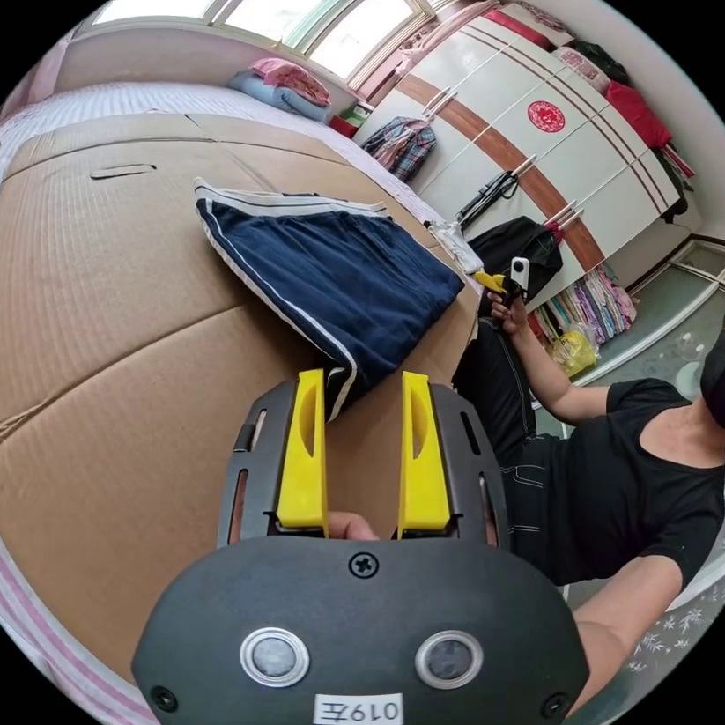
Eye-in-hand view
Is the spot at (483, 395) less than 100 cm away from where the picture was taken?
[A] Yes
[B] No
A
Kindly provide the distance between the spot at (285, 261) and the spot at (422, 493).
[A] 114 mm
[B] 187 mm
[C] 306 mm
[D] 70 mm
C
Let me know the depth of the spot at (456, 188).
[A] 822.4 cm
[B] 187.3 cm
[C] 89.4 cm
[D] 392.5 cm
B
